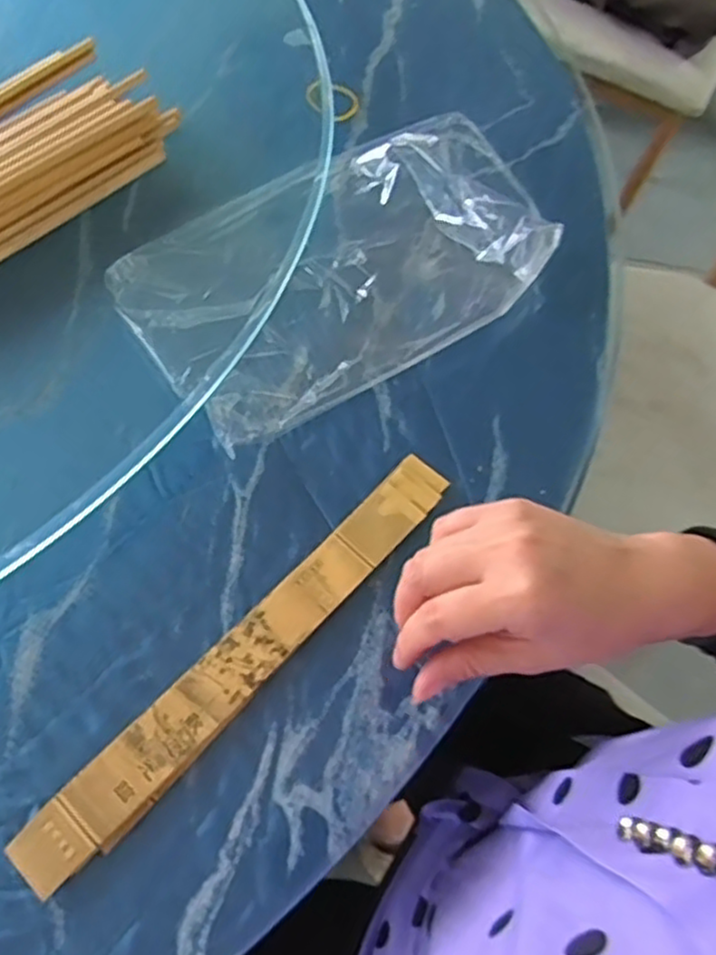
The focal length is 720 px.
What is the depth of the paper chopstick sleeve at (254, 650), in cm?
37.9
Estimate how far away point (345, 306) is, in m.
0.472
